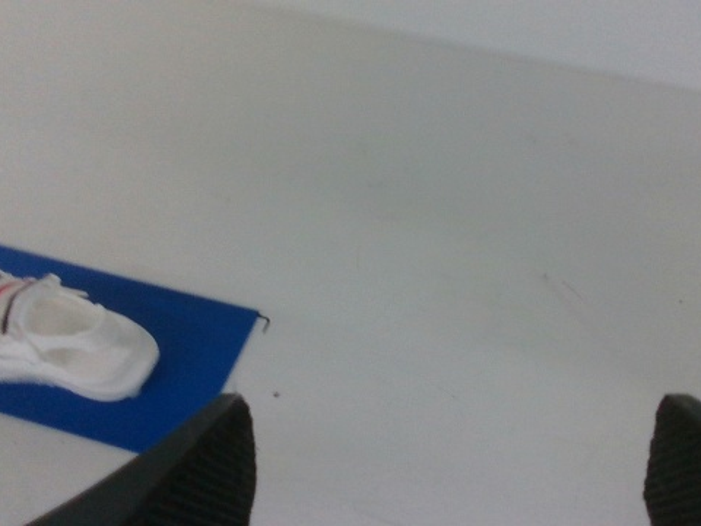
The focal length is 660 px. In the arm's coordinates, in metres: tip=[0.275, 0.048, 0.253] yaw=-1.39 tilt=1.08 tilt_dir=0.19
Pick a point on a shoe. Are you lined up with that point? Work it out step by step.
Shoe: pixel (32, 336)
Where the gripper would land if lowered vertically: below the picture
Gap right in the picture ≈ -0.210 m
Gap up in the picture ≈ 0.147 m
Picture right, in the arm's axes = (cos(yaw), sin(yaw)) = (cos(-1.39), sin(-1.39)) = (0.180, -0.984)
Picture up, in the arm's axes = (-sin(yaw), cos(yaw)) = (0.984, 0.180)
Move = gap right * picture right + gap up * picture up = -0.210 * (0.180, -0.984) + 0.147 * (0.984, 0.180) = (0.107, 0.233) m
Target = tip + move = (0.275, 0.048) + (0.107, 0.233) = (0.382, 0.281) m
Length of the move = sqrt(0.107^2 + 0.233^2) = 0.256 m
Lined up (within 0.02 m)? 0.256 >= 0.02, so no
